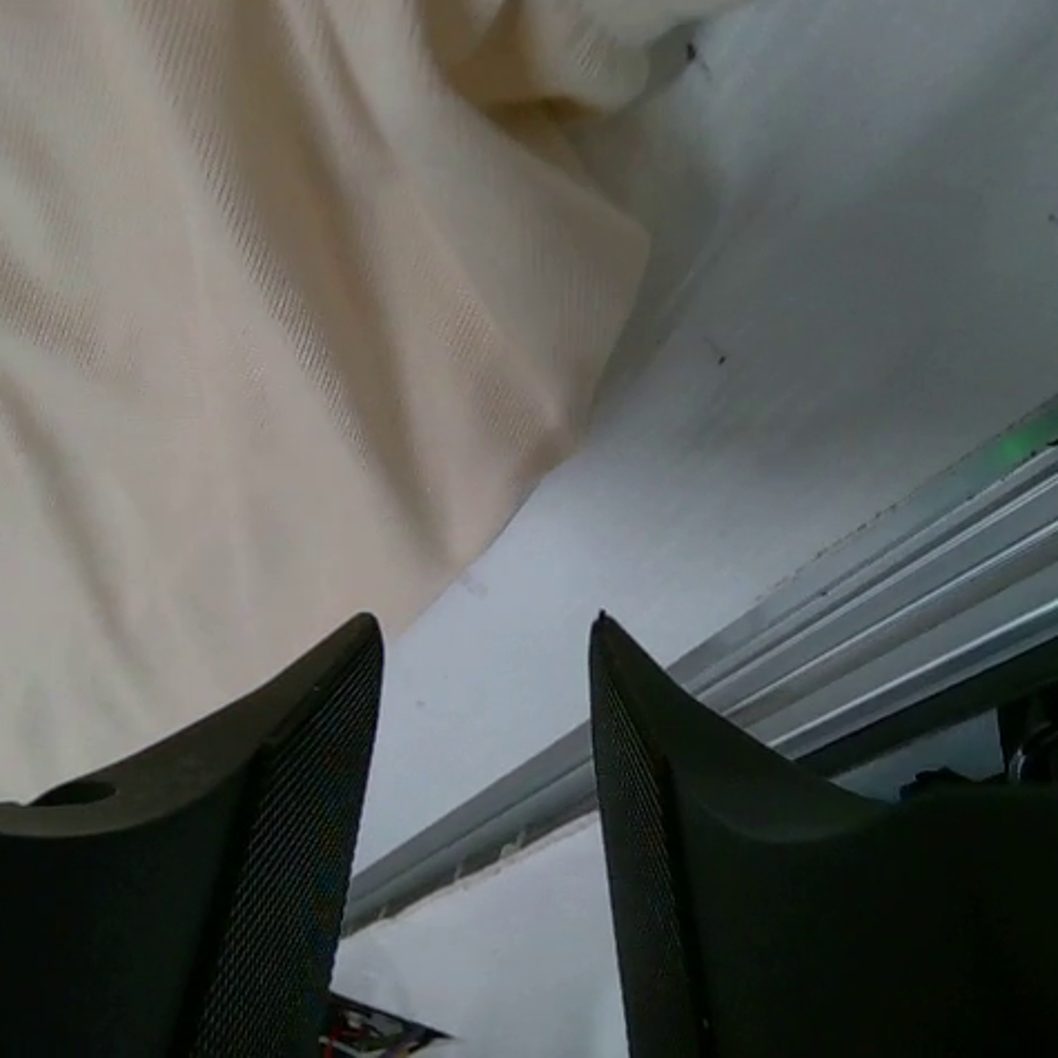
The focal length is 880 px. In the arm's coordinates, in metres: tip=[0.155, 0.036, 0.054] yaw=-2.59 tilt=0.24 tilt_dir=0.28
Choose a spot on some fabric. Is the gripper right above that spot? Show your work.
Fabric: at (219, 299)
Spot straight below the gripper: (540, 463)
Gap right in the image ~ -0.061 m
Gap up in the image ~ 0.031 m
Image right, in the arm's axes = (cos(yaw), sin(yaw)) = (cos(-2.59), sin(-2.59)) = (-0.852, -0.524)
Image up, in the arm's axes = (-sin(yaw), cos(yaw)) = (0.524, -0.852)
Move = gap right * image right + gap up * image up = -0.061 * (-0.852, -0.524) + 0.031 * (0.524, -0.852) = (0.068, 0.006) m
Target = tip + move = (0.155, 0.036) + (0.068, 0.006) = (0.223, 0.042) m
Length of the move = sqrt(0.068**2 + 0.006**2) = 0.068 m
Lined up (within 0.02 m)? 0.068 >= 0.02, so no
